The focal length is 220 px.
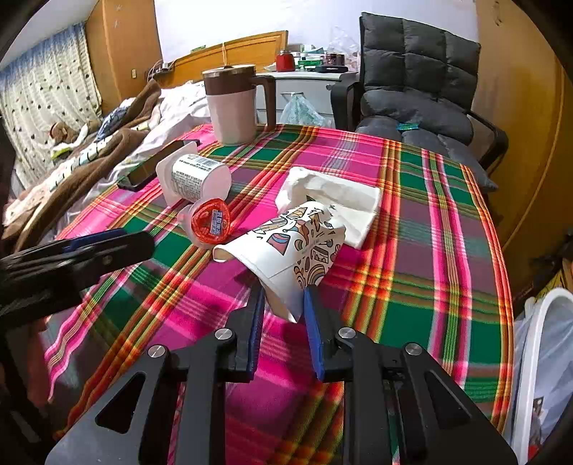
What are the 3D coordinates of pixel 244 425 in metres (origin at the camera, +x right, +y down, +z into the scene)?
(-0.024, 0.115, 0.092)

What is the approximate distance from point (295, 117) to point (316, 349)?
0.881m

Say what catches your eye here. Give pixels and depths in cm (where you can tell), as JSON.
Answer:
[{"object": "patterned paper cup", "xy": [292, 251], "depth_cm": 12.1}, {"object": "white yogurt tub", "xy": [192, 178], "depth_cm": 21.1}, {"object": "red lid", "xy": [211, 222]}, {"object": "crumpled white paper bag", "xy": [337, 200], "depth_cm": 19.5}, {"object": "white bin", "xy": [549, 358]}, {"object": "plaid tablecloth", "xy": [411, 251], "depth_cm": 17.6}]

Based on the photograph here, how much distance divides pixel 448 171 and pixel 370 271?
259 mm

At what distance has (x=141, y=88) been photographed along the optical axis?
4.601ft

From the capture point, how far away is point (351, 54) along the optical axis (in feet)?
2.594

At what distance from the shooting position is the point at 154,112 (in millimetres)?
1048

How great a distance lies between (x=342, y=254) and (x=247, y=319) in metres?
0.115

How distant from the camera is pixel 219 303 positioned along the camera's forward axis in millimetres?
155

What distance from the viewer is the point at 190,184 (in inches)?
8.40

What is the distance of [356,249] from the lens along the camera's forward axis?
18.2 cm

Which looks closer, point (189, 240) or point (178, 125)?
point (189, 240)

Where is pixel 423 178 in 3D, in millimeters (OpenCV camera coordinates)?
(192, -76, 260)

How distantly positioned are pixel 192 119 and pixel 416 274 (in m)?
0.895

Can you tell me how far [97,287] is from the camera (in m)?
0.163

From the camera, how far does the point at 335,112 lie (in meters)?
0.563

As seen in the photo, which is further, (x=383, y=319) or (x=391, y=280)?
(x=391, y=280)

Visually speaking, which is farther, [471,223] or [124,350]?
[471,223]
